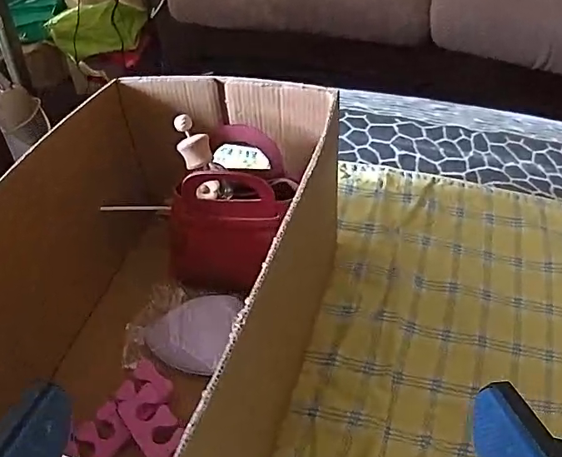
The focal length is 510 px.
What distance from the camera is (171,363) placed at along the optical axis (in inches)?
14.80

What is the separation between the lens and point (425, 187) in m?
0.520

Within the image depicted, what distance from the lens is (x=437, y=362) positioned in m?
0.379

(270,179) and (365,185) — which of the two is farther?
(365,185)

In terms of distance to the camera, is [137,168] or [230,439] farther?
[137,168]

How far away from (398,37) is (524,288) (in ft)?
2.759

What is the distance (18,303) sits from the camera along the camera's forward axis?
0.337m

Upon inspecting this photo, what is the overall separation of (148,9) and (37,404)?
1403mm

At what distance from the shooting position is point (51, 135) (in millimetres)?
352

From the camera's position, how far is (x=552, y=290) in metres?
0.423

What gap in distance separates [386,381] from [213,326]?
0.454 ft

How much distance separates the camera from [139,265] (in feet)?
1.471

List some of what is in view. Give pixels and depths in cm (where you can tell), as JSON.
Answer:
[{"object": "open cardboard box", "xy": [274, 342]}, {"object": "red handbag", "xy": [228, 230], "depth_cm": 37.9}, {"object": "yellow checked cloth", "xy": [482, 342], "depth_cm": 39.0}, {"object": "wooden-topped bottle", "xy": [192, 146]}]

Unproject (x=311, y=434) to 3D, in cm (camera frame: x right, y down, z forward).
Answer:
(2.2, 14.5, 34.0)

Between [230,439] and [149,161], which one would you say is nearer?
[230,439]

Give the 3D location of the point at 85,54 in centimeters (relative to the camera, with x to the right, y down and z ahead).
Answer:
(-57.3, -51.7, 137.8)

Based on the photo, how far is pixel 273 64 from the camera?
51.83 inches

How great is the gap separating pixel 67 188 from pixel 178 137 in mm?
105
